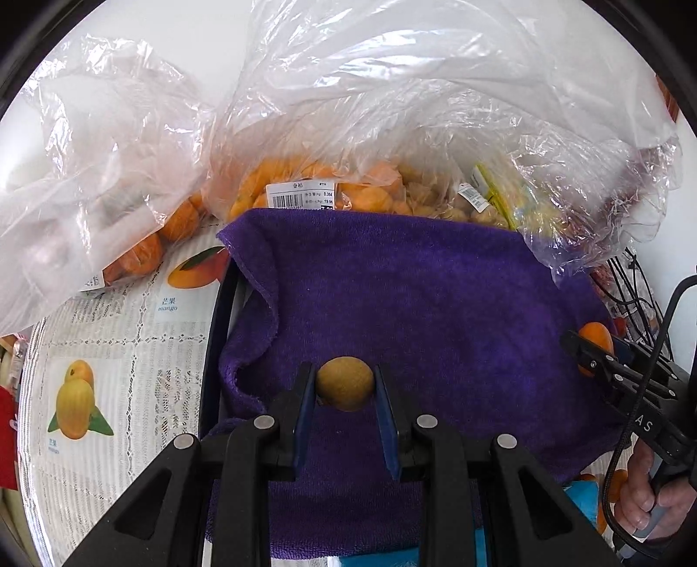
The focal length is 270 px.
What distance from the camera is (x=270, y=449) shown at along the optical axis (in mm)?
68

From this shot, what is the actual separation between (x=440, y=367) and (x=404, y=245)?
0.098 metres

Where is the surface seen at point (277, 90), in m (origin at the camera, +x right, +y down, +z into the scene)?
(-0.020, -0.065, 0.061)

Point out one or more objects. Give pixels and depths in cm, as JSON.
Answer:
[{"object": "table cover", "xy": [126, 358], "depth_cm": 14.2}, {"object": "small brown fruit", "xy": [344, 383], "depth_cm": 10.6}]

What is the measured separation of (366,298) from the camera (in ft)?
0.615

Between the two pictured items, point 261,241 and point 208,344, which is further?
point 261,241

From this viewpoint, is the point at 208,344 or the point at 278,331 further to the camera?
the point at 278,331

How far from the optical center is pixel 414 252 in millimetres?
209

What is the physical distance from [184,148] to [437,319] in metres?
0.182

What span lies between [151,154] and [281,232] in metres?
0.111

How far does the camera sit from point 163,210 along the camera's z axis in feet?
0.257

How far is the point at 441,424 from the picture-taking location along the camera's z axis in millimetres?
73

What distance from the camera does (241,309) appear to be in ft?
0.517

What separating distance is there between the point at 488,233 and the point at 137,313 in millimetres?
295

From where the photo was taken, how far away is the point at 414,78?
0.104m

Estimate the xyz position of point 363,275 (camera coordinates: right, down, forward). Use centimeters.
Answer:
(1.4, -2.0, 19.8)

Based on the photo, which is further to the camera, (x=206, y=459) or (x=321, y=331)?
(x=321, y=331)

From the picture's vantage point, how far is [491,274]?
216 mm
